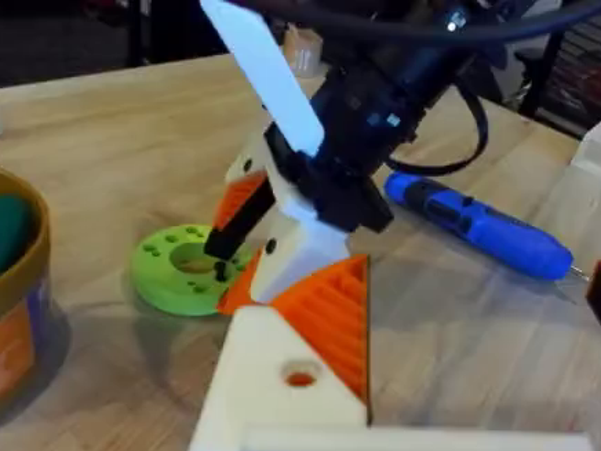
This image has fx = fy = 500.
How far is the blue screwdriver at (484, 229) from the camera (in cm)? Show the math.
Physical size ≈ 4.3 cm
Opposite edges: (476, 247), (495, 209)
Size in pixels = sqrt((495 - 476)^2 + (247 - 209)^2) = 42 px
Depth = focal length * physical size / size in pixels = 500 * 4.3 / 42 = 51.2 cm
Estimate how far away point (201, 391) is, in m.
0.31
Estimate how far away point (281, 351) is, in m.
0.11
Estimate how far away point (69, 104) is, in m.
0.56
